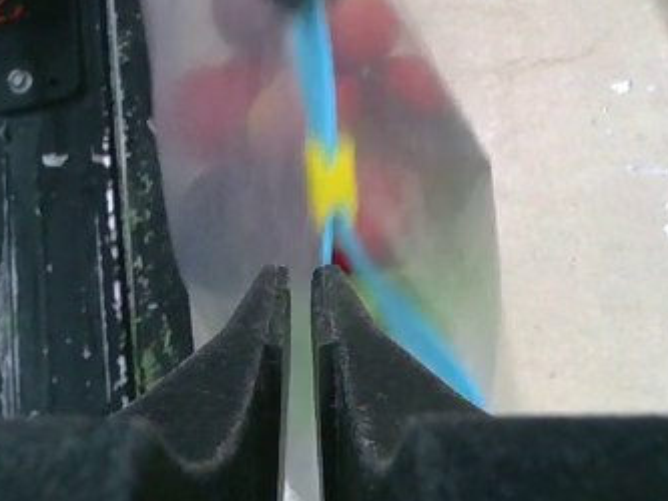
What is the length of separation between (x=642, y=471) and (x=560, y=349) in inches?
13.21

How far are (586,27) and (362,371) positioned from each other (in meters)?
0.336

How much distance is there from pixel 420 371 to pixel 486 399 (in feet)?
0.908

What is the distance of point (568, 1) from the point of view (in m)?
0.386

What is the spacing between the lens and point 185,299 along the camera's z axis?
15.92 inches

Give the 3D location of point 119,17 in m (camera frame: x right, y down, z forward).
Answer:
(-0.127, -0.138, 0.452)

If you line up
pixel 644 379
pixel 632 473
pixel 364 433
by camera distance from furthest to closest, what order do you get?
pixel 644 379, pixel 364 433, pixel 632 473

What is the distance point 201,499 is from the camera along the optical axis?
0.048m

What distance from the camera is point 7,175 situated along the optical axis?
0.426 m

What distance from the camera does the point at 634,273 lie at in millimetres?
356

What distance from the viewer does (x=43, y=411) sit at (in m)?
0.396

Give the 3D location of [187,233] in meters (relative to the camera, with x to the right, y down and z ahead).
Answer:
(-0.077, -0.009, 0.410)

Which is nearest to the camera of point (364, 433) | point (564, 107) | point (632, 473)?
point (632, 473)

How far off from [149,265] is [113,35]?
0.141m

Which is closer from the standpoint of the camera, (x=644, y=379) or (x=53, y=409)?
(x=644, y=379)

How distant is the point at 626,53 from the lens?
14.77 inches

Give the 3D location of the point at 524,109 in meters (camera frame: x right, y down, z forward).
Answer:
(0.092, -0.069, 0.380)

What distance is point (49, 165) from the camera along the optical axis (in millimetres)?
424

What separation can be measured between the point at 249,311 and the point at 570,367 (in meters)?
0.269

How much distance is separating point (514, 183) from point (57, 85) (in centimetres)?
25.1

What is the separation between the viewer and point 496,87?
0.385m

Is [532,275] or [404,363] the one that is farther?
[532,275]
